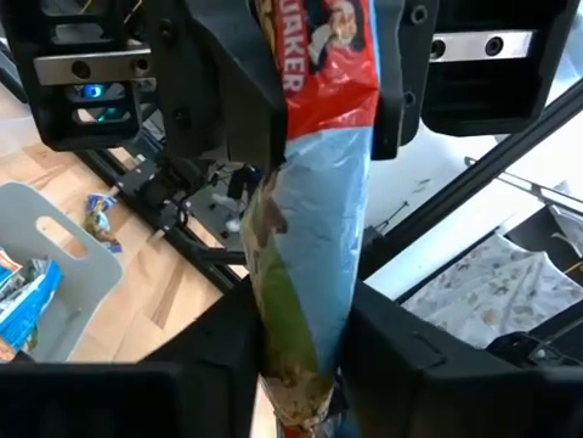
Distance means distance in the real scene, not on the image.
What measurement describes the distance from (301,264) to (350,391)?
0.033 metres

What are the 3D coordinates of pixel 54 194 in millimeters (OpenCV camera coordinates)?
(-328, -34, 520)

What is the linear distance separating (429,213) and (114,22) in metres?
0.641

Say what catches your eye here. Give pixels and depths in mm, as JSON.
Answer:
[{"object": "bar", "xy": [315, 207], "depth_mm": 75}]

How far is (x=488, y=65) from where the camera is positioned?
0.154m

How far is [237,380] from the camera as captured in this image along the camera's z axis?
64 millimetres

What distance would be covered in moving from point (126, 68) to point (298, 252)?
102mm

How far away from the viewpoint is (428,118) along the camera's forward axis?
0.536ft

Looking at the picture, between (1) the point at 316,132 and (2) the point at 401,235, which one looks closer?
(1) the point at 316,132

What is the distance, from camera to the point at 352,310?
85mm

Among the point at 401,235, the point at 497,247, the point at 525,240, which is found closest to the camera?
the point at 401,235

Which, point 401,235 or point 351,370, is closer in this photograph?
point 351,370

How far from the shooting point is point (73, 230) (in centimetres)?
38.0

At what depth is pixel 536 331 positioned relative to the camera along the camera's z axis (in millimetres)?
2052

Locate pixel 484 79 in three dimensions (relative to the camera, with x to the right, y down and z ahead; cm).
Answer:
(7.5, -5.4, 15.8)

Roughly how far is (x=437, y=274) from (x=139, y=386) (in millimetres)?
3148

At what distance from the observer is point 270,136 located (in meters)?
0.073

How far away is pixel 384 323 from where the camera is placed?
7.6 centimetres
